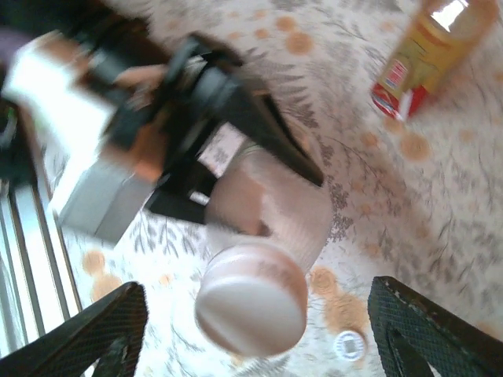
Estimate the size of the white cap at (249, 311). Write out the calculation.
Physical span ≈ 4.1 cm
Endpoints: (248, 356), (253, 244)
Span in pixels = √((253 − 248)² + (356 − 244)²) = 112 px
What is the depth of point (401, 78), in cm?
33.2
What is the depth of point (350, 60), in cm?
42.4
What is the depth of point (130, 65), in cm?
15.5
